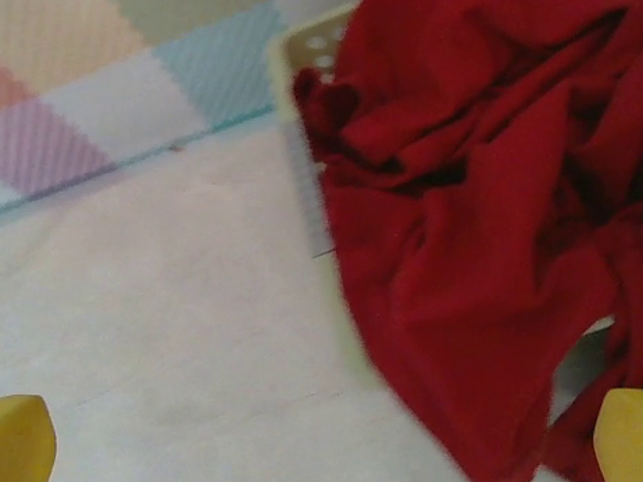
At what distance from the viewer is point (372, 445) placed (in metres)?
0.291

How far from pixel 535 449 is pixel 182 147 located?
12.96 inches

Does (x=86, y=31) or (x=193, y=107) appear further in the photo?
(x=193, y=107)

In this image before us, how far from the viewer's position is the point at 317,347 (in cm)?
32.0

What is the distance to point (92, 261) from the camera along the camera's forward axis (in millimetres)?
393

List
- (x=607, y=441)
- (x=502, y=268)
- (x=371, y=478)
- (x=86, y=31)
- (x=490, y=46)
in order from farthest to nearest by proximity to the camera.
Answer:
(x=86, y=31), (x=371, y=478), (x=490, y=46), (x=502, y=268), (x=607, y=441)

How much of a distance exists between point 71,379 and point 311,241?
0.212 meters

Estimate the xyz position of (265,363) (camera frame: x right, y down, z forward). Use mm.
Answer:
(-33, 72, 325)

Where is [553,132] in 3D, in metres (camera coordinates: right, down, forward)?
(0.087, -0.041, 0.202)

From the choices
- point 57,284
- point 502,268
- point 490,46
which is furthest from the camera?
point 57,284

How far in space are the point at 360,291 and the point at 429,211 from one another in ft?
0.147

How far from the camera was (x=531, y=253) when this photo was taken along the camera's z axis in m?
0.188

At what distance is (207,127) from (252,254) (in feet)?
0.414

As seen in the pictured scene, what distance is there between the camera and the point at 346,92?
0.274 metres

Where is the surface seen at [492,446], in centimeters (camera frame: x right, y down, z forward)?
(5.7, 6.9, 18.6)

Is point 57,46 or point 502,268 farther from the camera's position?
point 57,46

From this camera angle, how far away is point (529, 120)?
20.7cm

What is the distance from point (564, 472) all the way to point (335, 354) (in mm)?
127

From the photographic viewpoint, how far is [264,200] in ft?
1.216

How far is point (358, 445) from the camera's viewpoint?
0.962 ft

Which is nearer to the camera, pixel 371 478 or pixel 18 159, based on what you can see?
pixel 371 478

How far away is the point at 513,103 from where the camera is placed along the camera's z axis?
0.798ft
